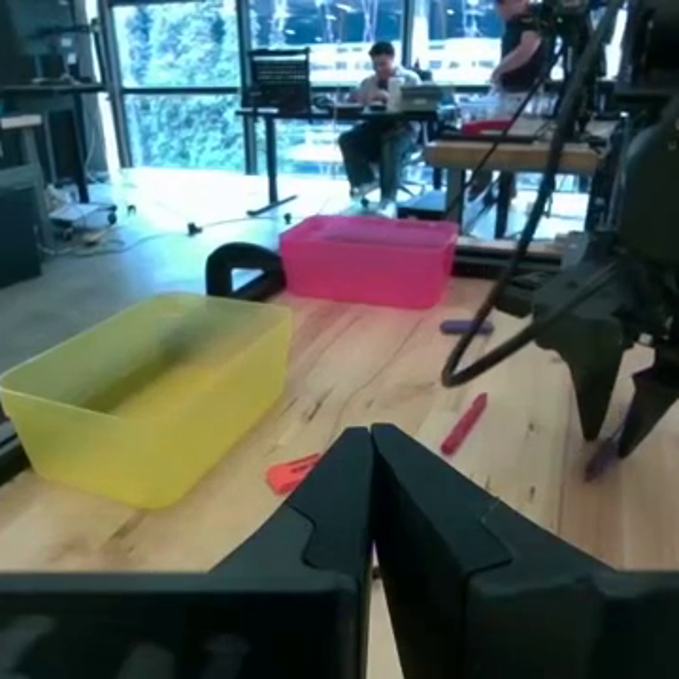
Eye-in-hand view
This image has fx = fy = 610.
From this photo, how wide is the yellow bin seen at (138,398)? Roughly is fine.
Roughly 0.19 m.
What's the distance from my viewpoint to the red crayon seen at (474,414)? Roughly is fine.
Depth: 0.45 m.
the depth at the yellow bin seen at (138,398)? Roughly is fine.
Depth: 0.48 m.
